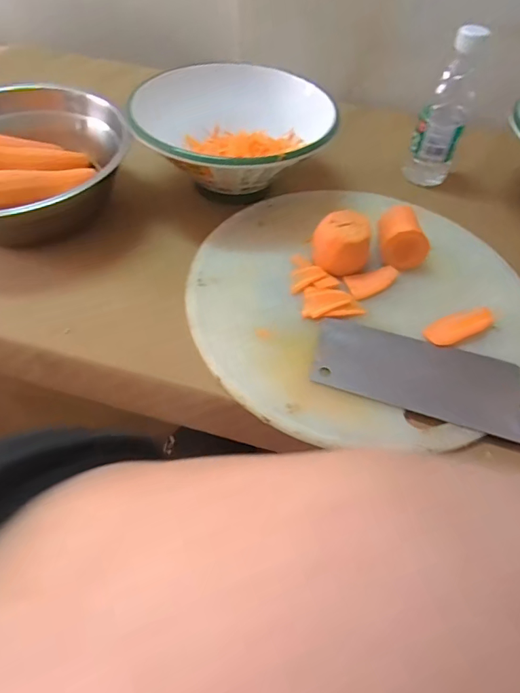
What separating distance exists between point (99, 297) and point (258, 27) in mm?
579

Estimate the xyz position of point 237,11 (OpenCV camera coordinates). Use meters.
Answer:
(-0.037, -0.544, 0.710)

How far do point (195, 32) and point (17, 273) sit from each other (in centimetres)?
59.7

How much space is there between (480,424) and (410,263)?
18.0cm

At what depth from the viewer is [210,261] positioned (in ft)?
1.54

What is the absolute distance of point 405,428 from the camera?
0.36m

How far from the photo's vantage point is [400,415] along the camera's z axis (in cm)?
36.5

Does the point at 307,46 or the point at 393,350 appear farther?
the point at 307,46

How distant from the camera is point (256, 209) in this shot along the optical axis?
0.53 m

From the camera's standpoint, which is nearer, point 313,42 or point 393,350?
point 393,350

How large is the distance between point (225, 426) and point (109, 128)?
1.252 feet

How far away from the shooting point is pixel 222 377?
384 millimetres

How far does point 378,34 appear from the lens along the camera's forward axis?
2.124 feet

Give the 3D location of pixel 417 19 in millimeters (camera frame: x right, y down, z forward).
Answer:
(216, -449, 599)

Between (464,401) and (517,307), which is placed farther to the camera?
(517,307)

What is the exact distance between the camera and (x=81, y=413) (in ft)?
1.71

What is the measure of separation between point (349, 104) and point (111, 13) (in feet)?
1.59

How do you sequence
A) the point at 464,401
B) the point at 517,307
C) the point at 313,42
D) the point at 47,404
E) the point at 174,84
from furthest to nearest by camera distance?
1. the point at 313,42
2. the point at 174,84
3. the point at 47,404
4. the point at 517,307
5. the point at 464,401

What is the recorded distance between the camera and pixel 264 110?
573 millimetres

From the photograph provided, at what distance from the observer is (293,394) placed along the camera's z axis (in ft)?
1.22

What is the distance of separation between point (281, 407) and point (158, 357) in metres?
0.12

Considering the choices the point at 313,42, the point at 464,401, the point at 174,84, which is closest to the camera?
the point at 464,401

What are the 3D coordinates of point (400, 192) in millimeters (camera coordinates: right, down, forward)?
(238, -261, 740)
